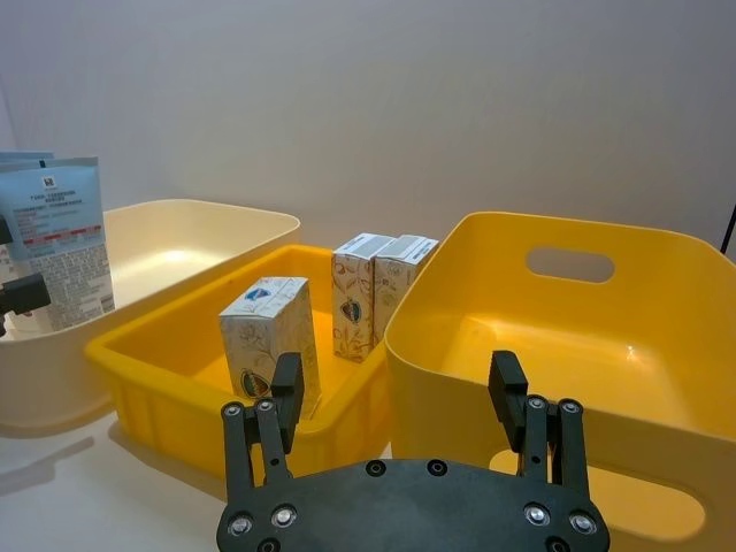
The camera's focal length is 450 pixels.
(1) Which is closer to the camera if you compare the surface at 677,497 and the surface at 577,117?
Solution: The surface at 677,497
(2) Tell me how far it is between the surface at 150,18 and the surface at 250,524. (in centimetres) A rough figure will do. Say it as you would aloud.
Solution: Sixty-four centimetres
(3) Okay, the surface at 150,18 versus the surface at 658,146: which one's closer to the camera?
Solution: The surface at 658,146
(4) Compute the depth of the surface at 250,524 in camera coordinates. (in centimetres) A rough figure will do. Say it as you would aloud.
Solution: Eleven centimetres
